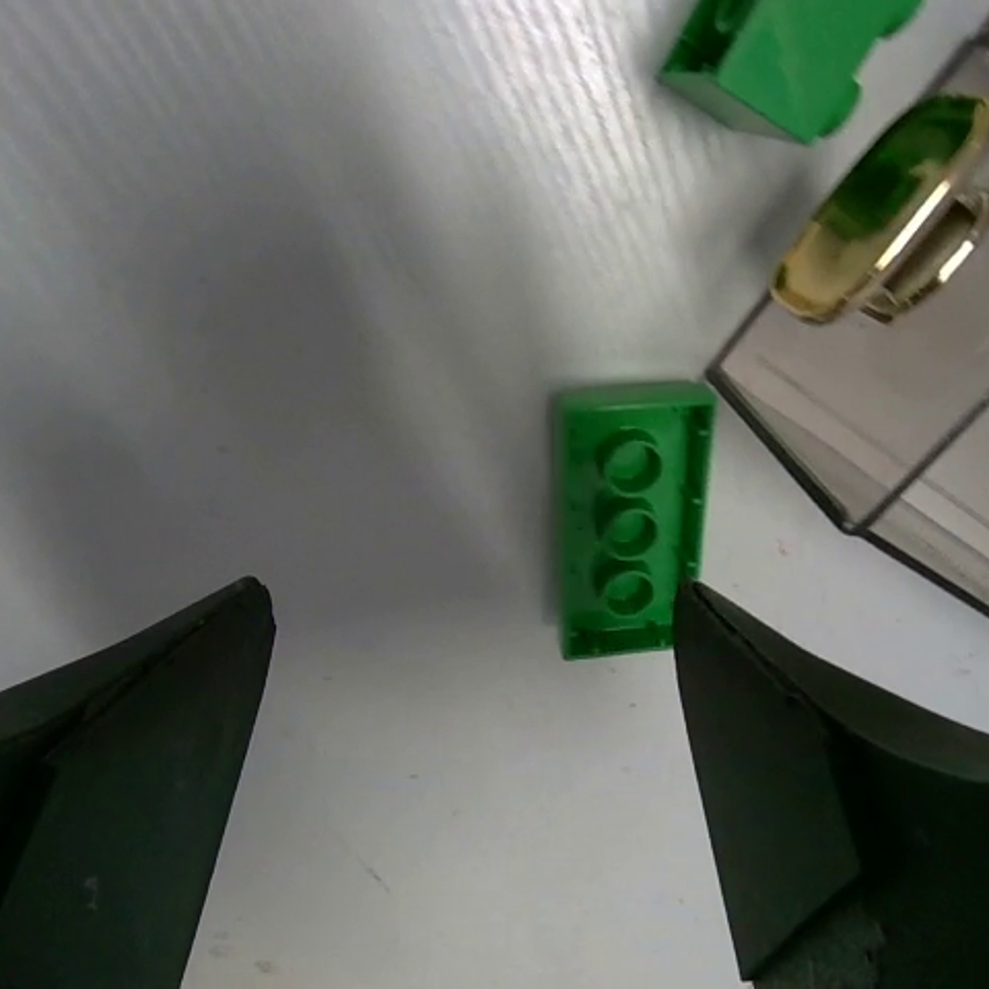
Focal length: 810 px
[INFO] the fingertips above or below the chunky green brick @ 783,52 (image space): below
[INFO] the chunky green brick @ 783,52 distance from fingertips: 101 mm
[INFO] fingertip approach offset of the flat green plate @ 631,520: 29 mm
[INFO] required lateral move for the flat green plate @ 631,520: right
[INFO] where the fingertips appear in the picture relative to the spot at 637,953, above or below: above
